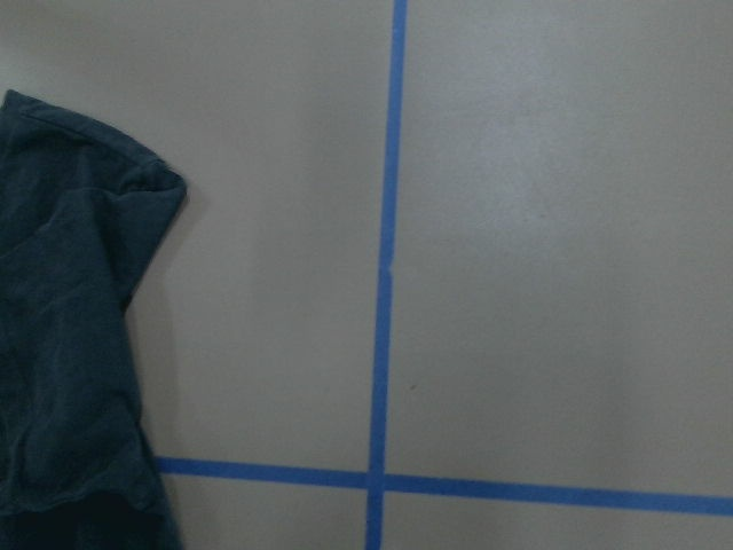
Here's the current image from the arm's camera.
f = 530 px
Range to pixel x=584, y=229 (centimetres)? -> 33.6 cm
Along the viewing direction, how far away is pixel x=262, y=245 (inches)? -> 14.5 in
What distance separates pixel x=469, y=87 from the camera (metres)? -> 0.373 m
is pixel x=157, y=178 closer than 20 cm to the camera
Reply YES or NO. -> NO
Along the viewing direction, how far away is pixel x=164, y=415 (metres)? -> 0.348 m
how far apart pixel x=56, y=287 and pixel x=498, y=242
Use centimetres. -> 31.0 cm
